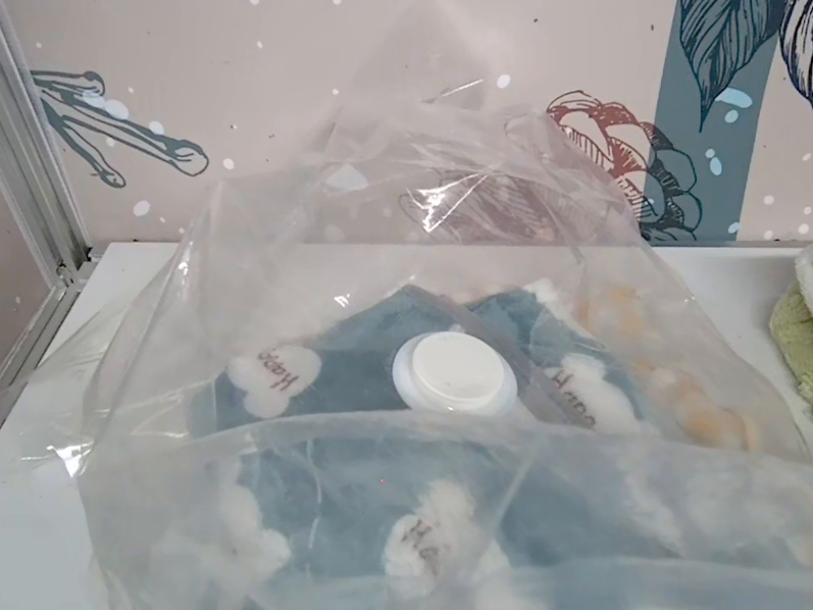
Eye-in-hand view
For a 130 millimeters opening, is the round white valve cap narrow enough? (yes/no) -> Yes
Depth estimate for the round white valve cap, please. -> 369 millimeters
